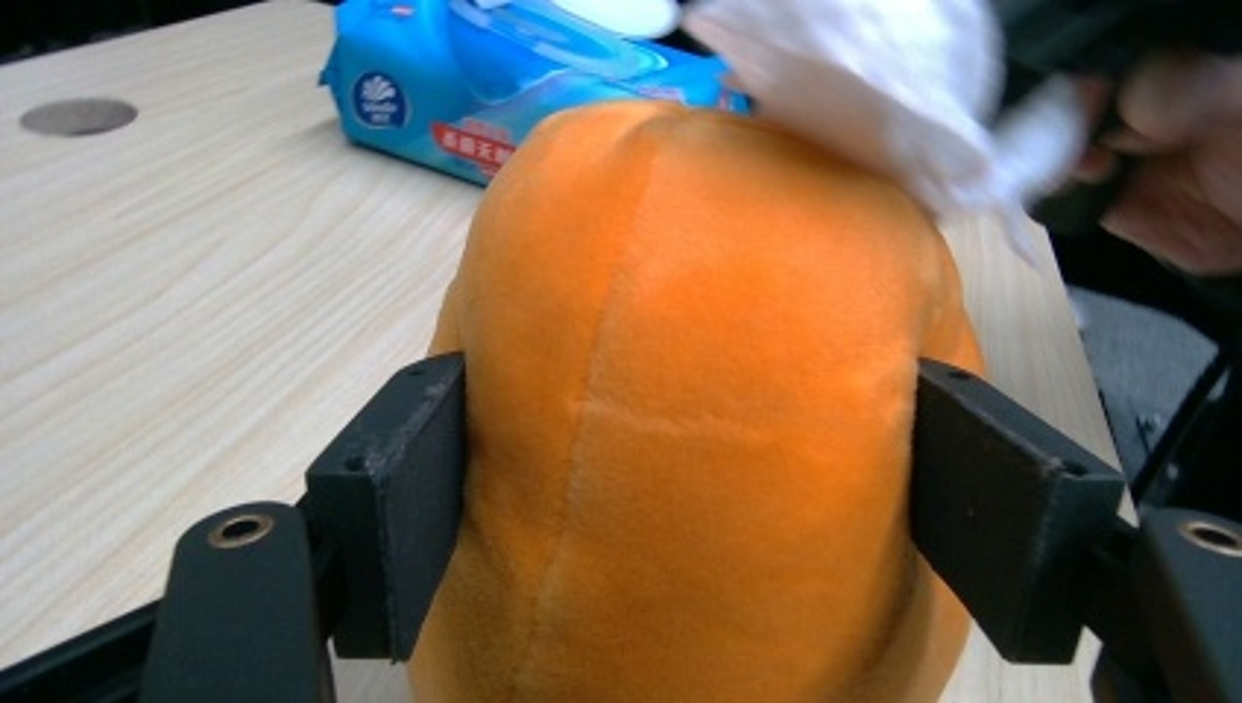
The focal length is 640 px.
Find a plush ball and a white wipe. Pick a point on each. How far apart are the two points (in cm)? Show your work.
Plush ball: at (689, 426), depth: about 7.1 cm
White wipe: at (862, 74), depth: about 8.1 cm
Gap in the image plane: about 4.9 cm
Depth gap = 8.1 - 7.1 = 1.0 cm
Total distance = sqrt(gap in the image plane^2 + depth gap^2) = sqrt(4.9^2 + 1.0^2) = 5.0 cm
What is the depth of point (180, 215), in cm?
27.9
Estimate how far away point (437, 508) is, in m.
0.076
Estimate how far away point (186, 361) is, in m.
0.219
